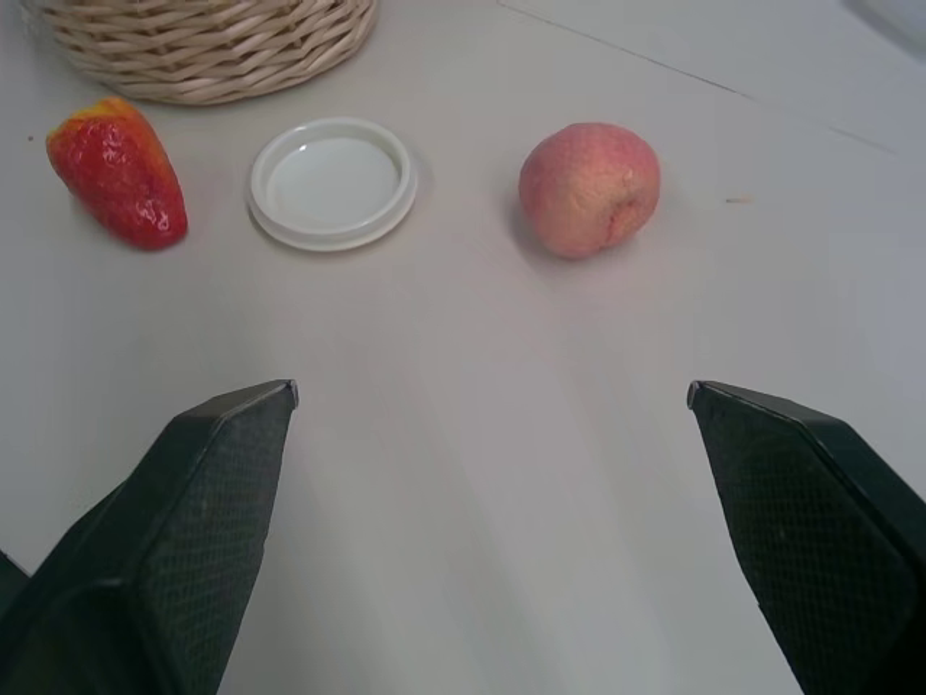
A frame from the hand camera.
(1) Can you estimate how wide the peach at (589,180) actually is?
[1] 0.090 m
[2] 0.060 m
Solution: 2
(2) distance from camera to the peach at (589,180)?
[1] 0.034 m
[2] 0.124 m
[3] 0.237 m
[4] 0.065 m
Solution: 3
